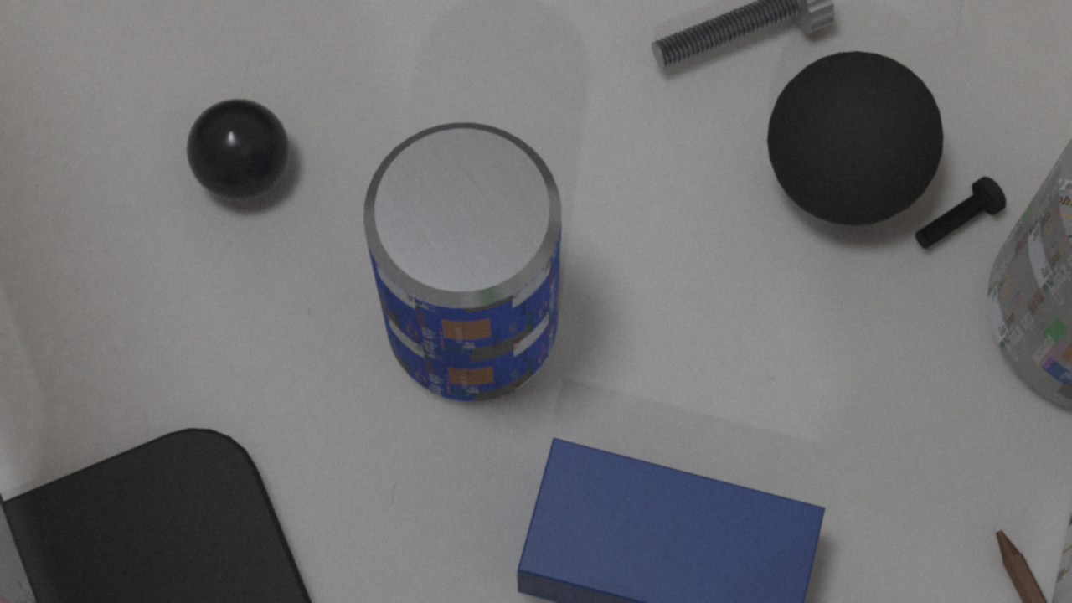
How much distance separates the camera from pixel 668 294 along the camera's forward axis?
777mm

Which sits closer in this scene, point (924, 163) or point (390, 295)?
point (390, 295)

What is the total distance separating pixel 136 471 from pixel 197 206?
4.41 inches

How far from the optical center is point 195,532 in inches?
28.97

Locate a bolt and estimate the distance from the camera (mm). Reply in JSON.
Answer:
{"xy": [742, 25], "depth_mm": 793}

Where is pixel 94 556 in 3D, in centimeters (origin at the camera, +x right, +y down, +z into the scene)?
(-16.3, 9.4, 73.3)

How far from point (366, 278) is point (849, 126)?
196 millimetres

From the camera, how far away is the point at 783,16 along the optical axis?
31.41 inches

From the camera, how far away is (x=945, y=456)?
75.6 cm

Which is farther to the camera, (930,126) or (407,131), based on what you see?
(407,131)

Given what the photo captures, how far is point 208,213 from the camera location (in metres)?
0.79

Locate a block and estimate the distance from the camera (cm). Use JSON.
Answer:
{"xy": [661, 535], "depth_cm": 70.3}

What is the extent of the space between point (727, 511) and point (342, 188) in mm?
206

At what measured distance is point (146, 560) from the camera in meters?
0.73

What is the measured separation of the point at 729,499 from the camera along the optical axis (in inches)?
27.83

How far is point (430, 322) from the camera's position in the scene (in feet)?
2.21

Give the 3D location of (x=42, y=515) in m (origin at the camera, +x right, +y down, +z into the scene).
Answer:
(-0.183, 0.079, 0.738)

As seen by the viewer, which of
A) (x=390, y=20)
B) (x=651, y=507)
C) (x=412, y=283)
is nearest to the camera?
(x=412, y=283)

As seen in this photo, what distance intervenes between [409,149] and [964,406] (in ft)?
0.81
